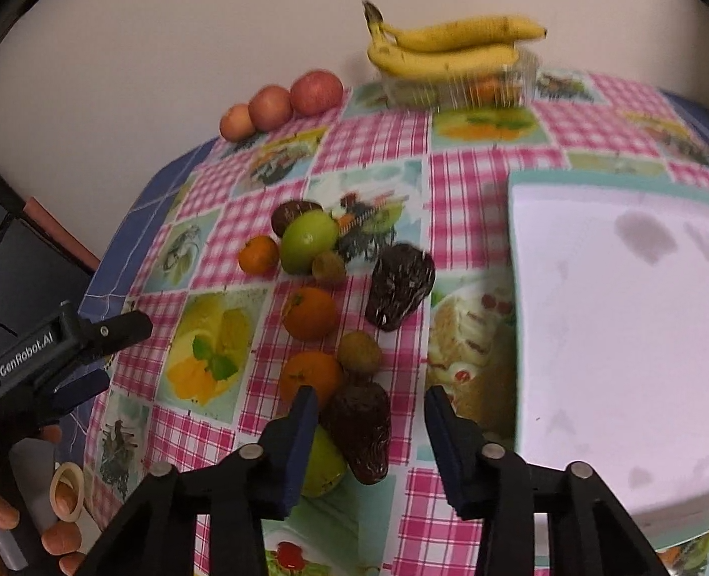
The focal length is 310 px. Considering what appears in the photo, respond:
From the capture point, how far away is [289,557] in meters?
0.132

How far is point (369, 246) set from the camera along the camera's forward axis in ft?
0.776

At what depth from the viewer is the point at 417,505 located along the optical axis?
0.132 meters

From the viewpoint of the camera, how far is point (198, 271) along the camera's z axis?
1.026 ft

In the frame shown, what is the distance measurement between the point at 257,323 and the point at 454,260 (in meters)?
0.159

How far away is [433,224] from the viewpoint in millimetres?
226

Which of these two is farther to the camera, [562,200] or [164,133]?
[164,133]

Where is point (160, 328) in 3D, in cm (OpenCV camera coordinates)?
(-21.9, 4.1, 29.4)

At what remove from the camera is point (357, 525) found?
0.135 metres

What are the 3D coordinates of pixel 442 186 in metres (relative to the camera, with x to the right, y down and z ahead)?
(0.072, -0.086, 0.240)

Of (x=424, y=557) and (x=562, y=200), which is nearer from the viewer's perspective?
(x=424, y=557)

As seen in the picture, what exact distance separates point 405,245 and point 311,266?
0.078 m

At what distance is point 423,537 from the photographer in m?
0.120

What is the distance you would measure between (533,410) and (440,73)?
31.4 centimetres

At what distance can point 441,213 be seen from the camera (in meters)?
0.228

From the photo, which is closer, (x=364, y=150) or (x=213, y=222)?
(x=364, y=150)

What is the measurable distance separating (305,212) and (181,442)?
219 mm

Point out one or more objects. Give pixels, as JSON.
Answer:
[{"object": "clear plastic box", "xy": [470, 87]}]
